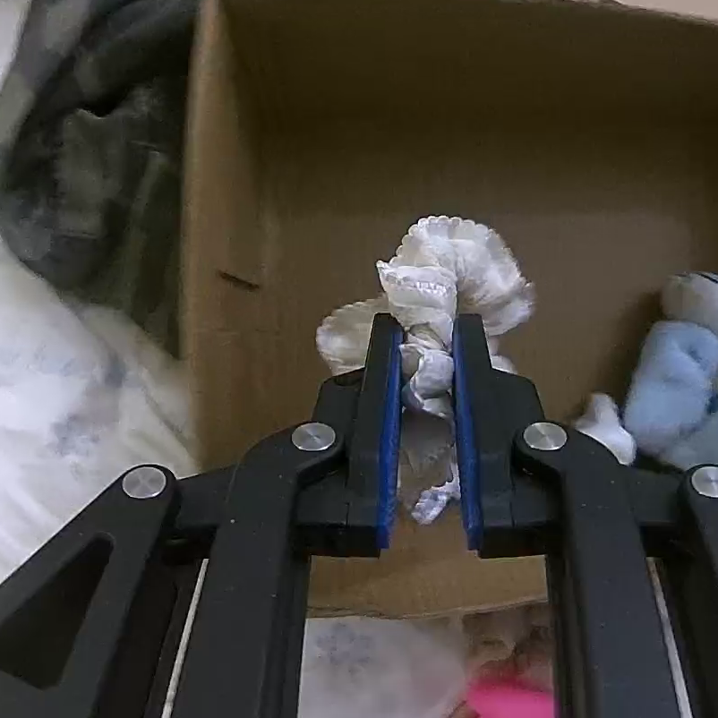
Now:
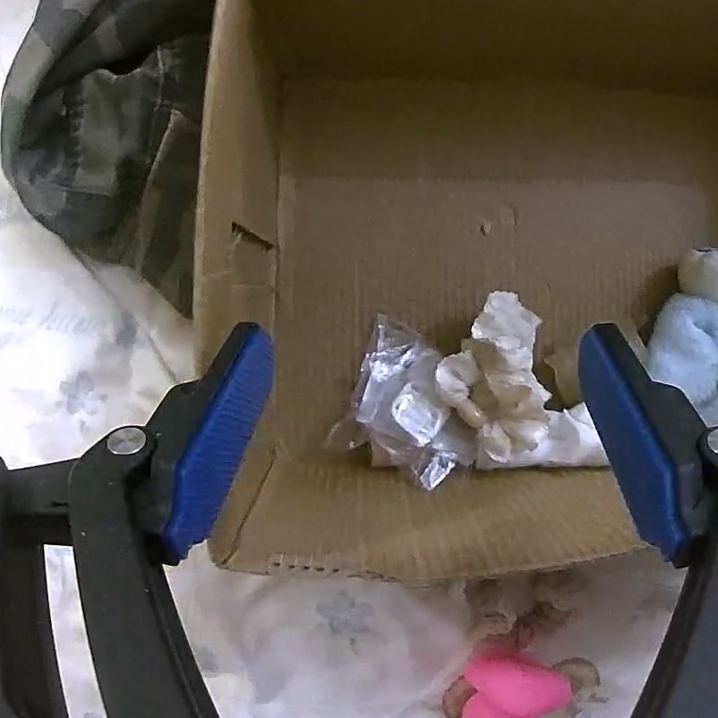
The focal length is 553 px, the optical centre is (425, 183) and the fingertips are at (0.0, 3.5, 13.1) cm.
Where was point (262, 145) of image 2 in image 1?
[246, 190]
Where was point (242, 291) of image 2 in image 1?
[230, 336]
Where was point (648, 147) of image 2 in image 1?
[629, 176]
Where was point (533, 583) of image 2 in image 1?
[527, 612]
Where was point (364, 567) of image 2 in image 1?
[361, 606]
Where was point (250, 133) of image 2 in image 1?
[233, 180]
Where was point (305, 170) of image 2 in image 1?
[289, 212]
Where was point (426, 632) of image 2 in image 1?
[426, 661]
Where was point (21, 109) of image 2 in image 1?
[4, 154]
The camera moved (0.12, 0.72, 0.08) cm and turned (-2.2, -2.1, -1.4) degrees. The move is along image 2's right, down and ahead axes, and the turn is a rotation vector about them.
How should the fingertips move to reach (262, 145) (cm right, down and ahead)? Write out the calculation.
In image 1: (246, 190)
Lens distortion: too large to triangulate
Depth by eye ≈ 20.4 cm
Right of the camera ≈ -6.2 cm
Down from the camera ≈ -1.5 cm
From the fingertips = (right, down, depth) − fingertips = (-6.2, -1.5, 20.4) − (0.0, 3.5, 13.1) = (-6.2, -5.0, 7.3) cm
Between the fingers? no
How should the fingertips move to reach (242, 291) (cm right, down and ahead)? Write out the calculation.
In image 1: (230, 336)
Lens distortion: too large to triangulate
Depth by eye ≈ 16.8 cm
Right of the camera ≈ -5.9 cm
Down from the camera ≈ 3.5 cm
From the fingertips = (right, down, depth) − fingertips = (-5.9, 3.5, 16.8) − (0.0, 3.5, 13.1) = (-5.9, 0.0, 3.7) cm
Between the fingers? no
